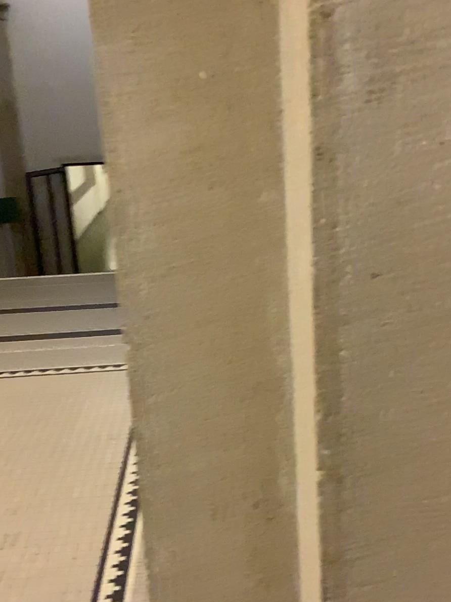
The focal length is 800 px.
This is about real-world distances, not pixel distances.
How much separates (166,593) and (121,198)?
48 centimetres

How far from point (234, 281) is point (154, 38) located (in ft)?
0.84

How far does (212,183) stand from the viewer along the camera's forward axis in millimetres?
825

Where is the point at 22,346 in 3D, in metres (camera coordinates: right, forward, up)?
(-1.20, 4.76, -0.27)

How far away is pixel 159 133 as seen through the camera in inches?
31.8

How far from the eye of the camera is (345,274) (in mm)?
674

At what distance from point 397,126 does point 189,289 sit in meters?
0.31

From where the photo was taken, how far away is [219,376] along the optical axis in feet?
2.91

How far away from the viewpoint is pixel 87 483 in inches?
124

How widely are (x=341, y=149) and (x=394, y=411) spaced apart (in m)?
0.23

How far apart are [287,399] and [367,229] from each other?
10.9 inches

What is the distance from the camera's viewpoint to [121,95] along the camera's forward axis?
79 cm

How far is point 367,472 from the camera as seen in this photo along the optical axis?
726mm

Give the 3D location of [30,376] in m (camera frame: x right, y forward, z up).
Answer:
(-1.05, 4.32, -0.41)

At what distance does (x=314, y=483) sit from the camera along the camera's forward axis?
823mm

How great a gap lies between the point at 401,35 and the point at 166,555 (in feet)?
2.09

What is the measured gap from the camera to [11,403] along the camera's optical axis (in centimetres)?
400

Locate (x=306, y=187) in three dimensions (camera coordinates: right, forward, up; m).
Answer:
(0.07, 0.71, 0.10)
